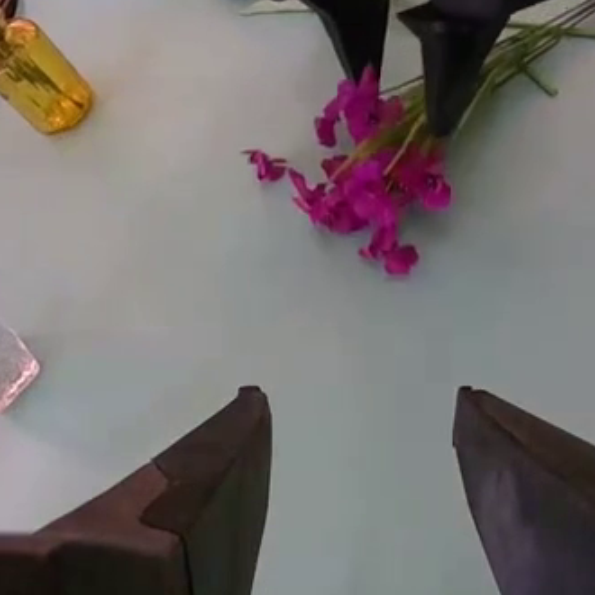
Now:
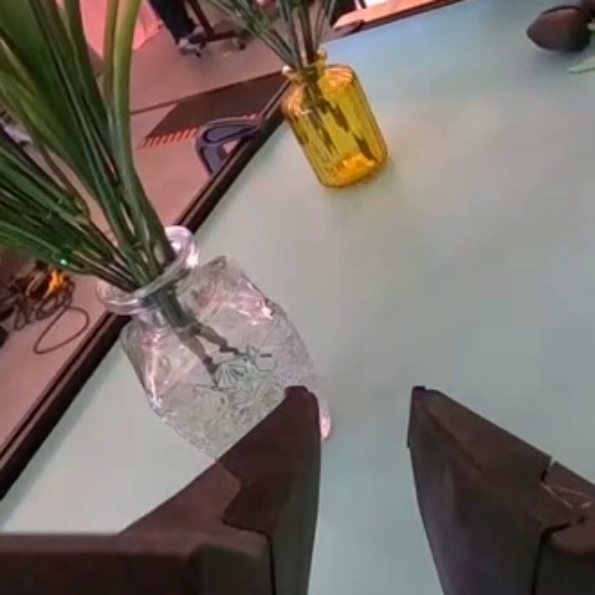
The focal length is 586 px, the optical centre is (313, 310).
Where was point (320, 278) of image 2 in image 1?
[38, 228]
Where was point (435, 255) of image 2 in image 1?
[124, 206]
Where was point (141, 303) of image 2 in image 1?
out of view
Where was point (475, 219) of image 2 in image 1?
[155, 171]
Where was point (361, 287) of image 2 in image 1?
[69, 237]
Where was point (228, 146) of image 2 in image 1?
out of view
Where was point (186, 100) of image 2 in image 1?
out of view
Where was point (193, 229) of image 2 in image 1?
out of view
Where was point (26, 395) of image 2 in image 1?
out of view
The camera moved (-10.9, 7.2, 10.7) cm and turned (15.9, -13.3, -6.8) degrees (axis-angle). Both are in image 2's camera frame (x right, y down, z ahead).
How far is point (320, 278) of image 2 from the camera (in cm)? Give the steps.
Match in image 1: (38, 228)
Lens distortion: small
With the camera's turn undone = (38, 228) rotated by (-15.9, 13.3, 6.8) degrees = (193, 370)
Parallax in x = 193 - 320 = -127 px
Pixels from centre = 193 - 313 = -120 px
Depth = (focal length * move right - pixels from centre * move ahead) / parallax = (586 * (-10.9) - (-120) * 10.7) / (-127) = (-6387.4 - (-1284)) / (-127) = -5103.4 / (-127) = 40.2 cm
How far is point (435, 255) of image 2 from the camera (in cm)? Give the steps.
Match in image 1: (124, 206)
Lens distortion: small
With the camera's turn undone = (124, 206) rotated by (-15.9, 13.3, 6.8) degrees = (271, 359)
Parallax in x = 271 - 435 = -164 px
Pixels from centre = 271 - 313 = -42 px
Depth = (focal length * move right - pixels from centre * move ahead) / parallax = (586 * (-10.9) - (-42) * 10.7) / (-164) = (-6387.4 - (-449.4)) / (-164) = -5938 / (-164) = 36.2 cm
